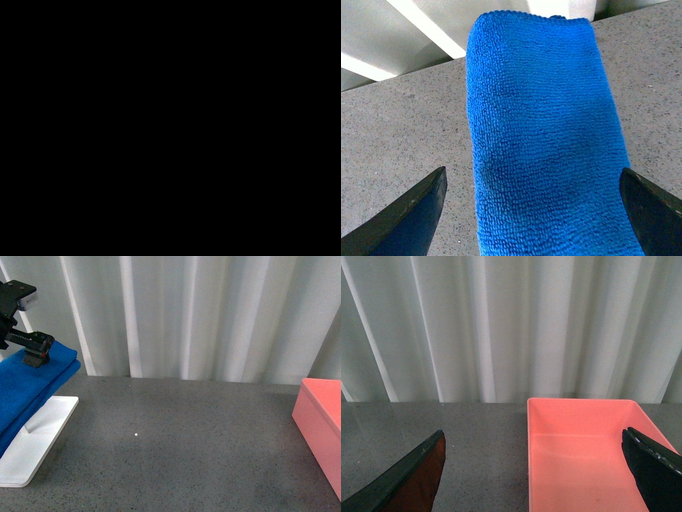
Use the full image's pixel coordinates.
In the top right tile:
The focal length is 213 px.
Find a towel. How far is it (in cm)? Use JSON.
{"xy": [543, 139], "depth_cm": 12.0}
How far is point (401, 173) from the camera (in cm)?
31.6
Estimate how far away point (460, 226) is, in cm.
27.6
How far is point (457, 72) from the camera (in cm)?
32.1
